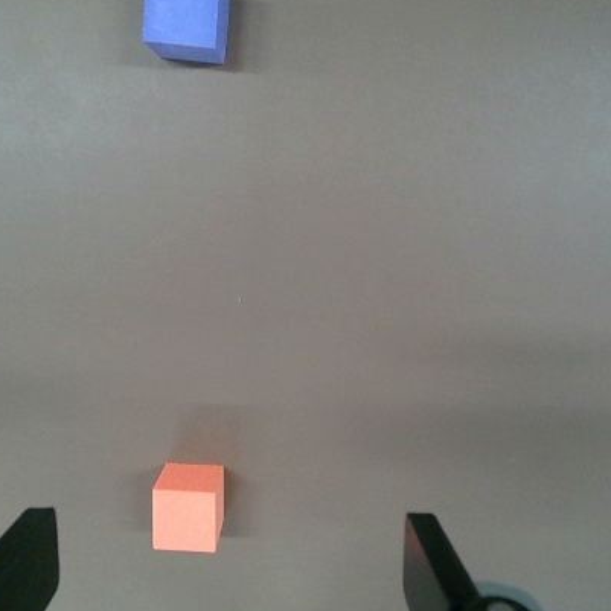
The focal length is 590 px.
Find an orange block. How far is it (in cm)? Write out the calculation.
Position in the image: (188, 508)
Opposite edges: (188, 463), (188, 552)
Apparent span = 552 - 463 = 89 px
Real span: about 8.3 cm
Distance = focal length * real span / apparent span = 590 * 8.3 / 89 = 55.0 cm
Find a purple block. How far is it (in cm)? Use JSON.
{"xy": [188, 12], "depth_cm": 46.5}
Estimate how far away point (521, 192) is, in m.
0.539
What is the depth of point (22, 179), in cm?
55.0
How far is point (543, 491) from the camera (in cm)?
59.5
